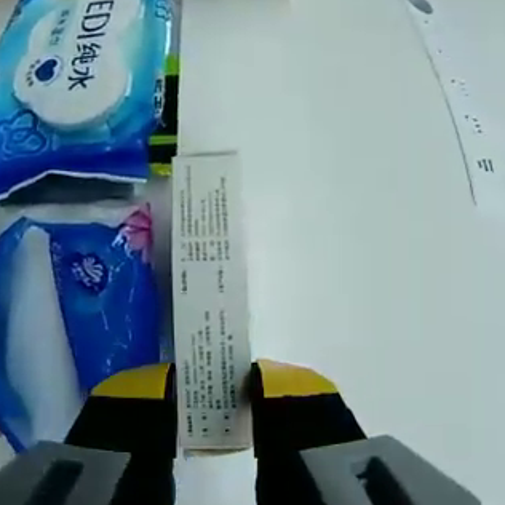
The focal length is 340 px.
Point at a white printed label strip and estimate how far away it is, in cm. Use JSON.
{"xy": [210, 274], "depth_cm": 11.9}
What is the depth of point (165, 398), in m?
0.084
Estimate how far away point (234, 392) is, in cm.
10.1
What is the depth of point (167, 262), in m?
0.181
